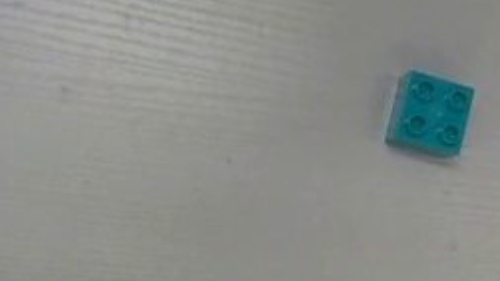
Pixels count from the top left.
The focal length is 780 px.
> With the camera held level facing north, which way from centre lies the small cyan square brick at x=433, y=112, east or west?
east
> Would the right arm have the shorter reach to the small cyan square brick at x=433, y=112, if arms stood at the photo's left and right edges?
yes
